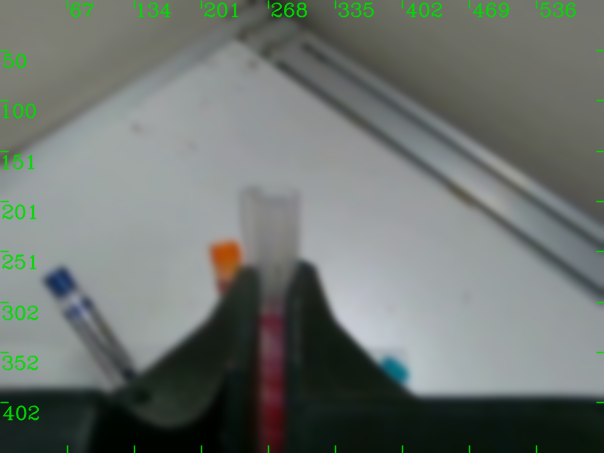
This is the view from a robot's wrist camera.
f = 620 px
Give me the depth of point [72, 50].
43.8 centimeters
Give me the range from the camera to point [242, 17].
52.2 centimeters
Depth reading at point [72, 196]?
41.0 centimeters
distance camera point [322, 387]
7.9 centimeters
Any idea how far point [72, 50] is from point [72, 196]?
11.2 centimeters
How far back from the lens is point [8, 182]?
42.2 centimeters
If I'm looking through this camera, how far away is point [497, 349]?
34.5 centimeters
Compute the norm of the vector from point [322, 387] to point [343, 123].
37.1 centimeters
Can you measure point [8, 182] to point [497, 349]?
33.7 centimeters
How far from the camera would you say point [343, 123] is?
43.7 centimeters
